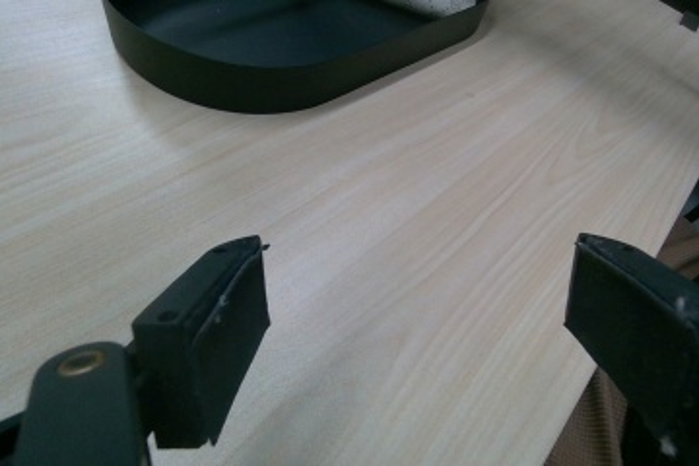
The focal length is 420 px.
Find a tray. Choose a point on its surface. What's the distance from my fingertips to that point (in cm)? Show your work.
Where the fingertips would meet: at (412, 261), depth: about 11.4 cm
Tray: at (220, 70), depth: about 20.1 cm
Ahead = object depth - fingertip depth = 20.1 - 11.4 = 8.7 cm
Right of the fingertips: about -8.5 cm
Down from the fingertips: about -8.5 cm
Total distance = sqrt(ahead^2 + right^2 + down^2) = sqrt(8.7^2 + (-8.5)^2 + (-8.5)^2) = 14.8 cm
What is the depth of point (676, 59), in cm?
41.0
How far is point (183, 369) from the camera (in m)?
0.066
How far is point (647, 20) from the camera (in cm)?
44.8
